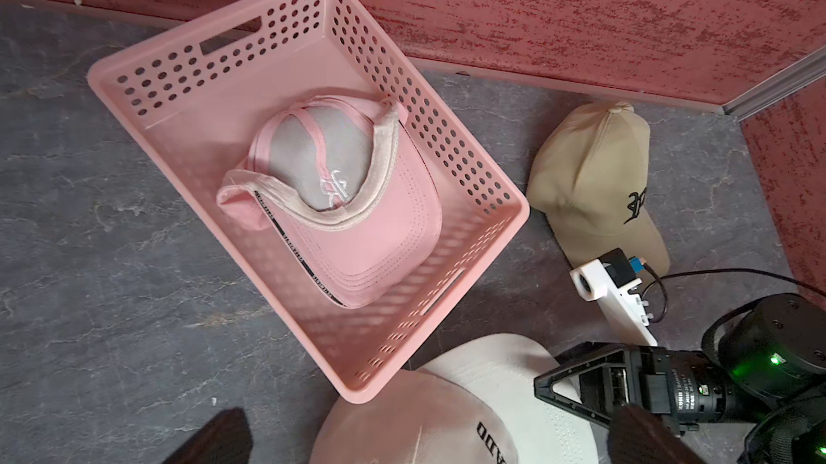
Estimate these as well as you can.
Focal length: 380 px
Image up/down needed from the gripper's centerline for the pink basket at (193, 93) = up
side offset from the gripper to the pink cap at (330, 179) = left: 10.8 cm
lateral correction for the pink basket at (193, 93) = left: 24.4 cm
jaw tips to the tan cap at (588, 169) forward along the tool axis = 36.5 cm
